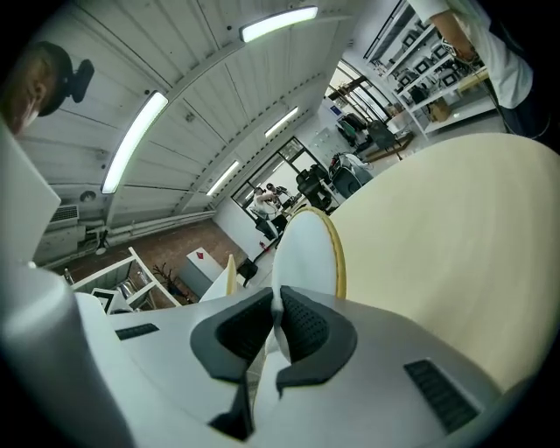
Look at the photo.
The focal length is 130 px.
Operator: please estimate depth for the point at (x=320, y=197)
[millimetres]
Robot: approx. 2514 mm
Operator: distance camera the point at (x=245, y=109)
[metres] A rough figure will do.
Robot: approx. 2.26 m
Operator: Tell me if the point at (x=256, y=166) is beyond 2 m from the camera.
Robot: yes
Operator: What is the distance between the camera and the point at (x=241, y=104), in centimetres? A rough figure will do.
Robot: approx. 206 cm
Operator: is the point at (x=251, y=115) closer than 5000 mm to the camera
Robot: yes
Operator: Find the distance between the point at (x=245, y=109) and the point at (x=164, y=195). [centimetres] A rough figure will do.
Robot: approx. 256 cm
